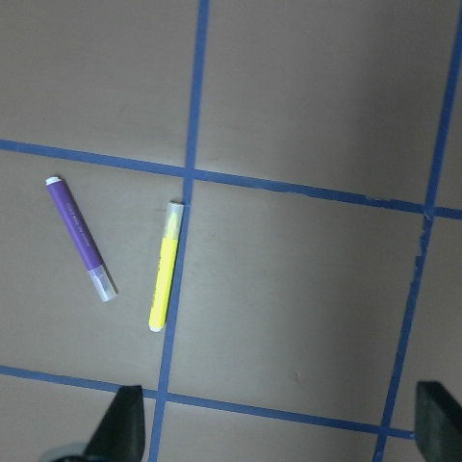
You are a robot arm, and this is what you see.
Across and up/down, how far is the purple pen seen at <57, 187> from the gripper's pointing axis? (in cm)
19.5 left; 7.0 up
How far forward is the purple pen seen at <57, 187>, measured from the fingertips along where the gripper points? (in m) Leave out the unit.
0.284
